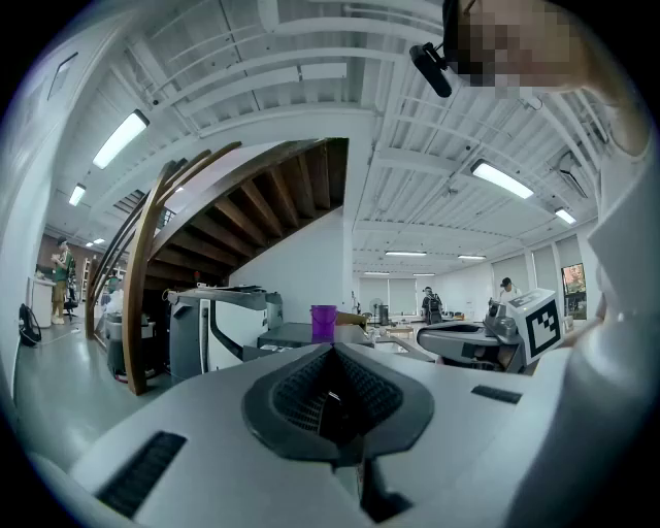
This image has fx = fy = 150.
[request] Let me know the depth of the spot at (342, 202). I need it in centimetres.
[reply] Maybe 234.0 cm.
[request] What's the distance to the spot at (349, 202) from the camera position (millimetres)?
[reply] About 2081 mm from the camera.
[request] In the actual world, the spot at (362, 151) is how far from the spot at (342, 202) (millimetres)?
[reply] I get 1106 mm.
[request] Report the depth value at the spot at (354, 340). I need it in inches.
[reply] I'd estimate 29.4 in.
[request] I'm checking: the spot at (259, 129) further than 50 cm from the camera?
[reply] Yes.
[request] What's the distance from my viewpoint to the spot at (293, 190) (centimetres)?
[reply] Looks like 166.0 cm.
